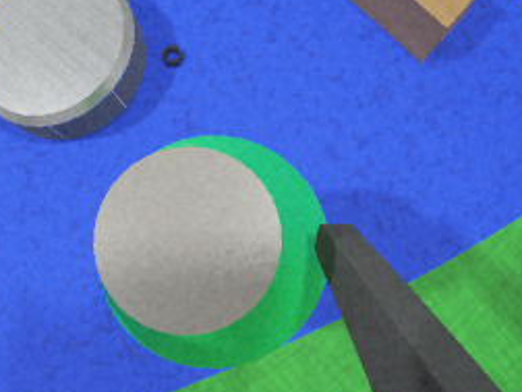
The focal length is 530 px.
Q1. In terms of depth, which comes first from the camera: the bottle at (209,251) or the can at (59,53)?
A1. the bottle

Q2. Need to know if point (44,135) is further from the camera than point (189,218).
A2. yes

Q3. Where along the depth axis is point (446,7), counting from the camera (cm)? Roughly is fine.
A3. 22 cm

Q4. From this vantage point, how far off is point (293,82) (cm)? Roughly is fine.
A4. 26 cm

